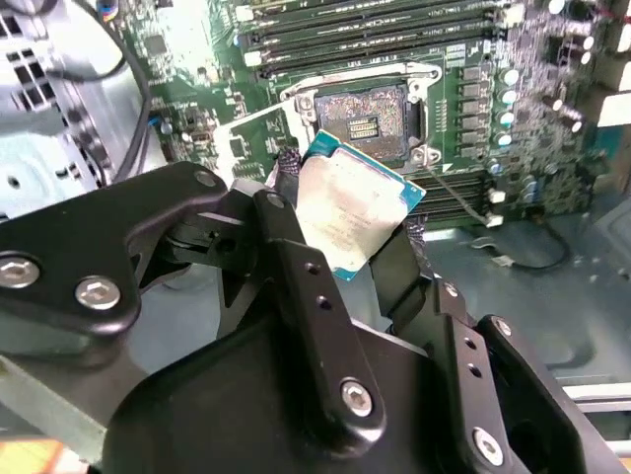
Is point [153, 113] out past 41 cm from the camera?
no
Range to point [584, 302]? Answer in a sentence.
In camera coordinates, point [584, 302] has a depth of 23.0 cm.
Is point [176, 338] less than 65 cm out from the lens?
yes
